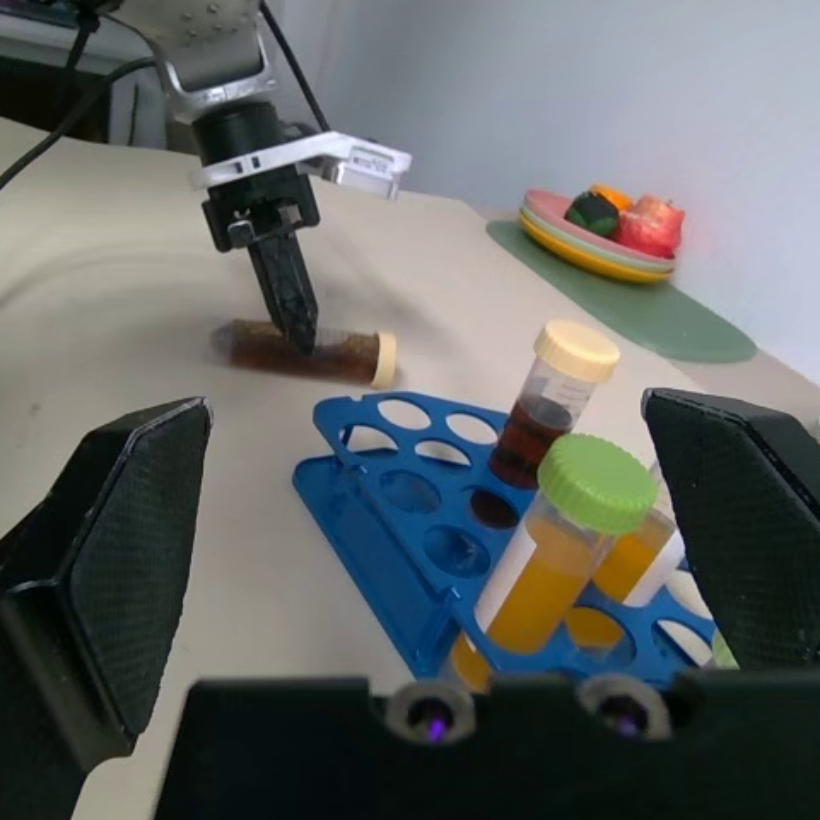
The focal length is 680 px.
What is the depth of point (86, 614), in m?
0.063
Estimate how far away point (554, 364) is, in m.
0.274
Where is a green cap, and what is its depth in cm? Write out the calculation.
Location: (591, 479)
Opposite edges: (547, 453), (645, 515)
Apparent size = √((645 - 547)² + (515 - 453)²) = 116 px
True size ≈ 3.2 cm
Depth = focal length × true size / apparent size = 680 × 3.2 / 116 = 18.8 cm
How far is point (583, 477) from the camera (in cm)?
19.7
